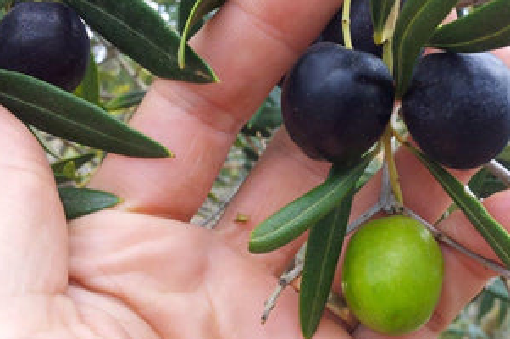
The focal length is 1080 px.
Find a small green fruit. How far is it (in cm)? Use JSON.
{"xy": [392, 275], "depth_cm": 19.9}
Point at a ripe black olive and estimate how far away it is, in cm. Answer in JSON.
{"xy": [336, 102], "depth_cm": 17.9}
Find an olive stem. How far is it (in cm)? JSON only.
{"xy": [348, 7], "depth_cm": 19.7}
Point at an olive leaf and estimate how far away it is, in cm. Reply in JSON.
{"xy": [56, 111], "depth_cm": 19.1}
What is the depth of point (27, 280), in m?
0.189
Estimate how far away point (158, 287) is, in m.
0.218
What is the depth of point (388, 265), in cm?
20.0
